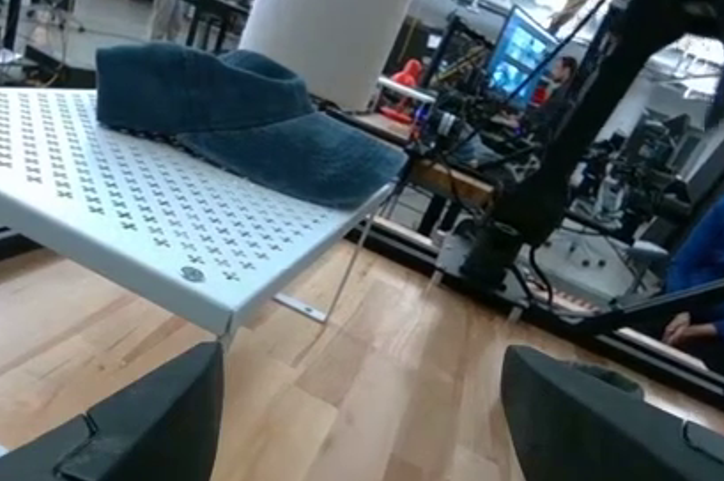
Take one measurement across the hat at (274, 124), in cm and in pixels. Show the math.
Real size ≈ 20.8 cm
Edge pixels: (96, 56), (398, 172)
Apparent size = √((398 - 96)² + (172 - 56)²) = 324 px
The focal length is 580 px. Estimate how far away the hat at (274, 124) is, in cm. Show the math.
Depth = focal length · real size / apparent size = 580 · 20.8 / 324 = 37.2 cm
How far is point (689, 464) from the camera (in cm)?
6.3
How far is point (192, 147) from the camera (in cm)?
35.7
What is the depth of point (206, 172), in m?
0.347
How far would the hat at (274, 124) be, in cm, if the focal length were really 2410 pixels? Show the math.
Depth = focal length · real size / apparent size = 2410 · 20.8 / 324 = 154.7 cm
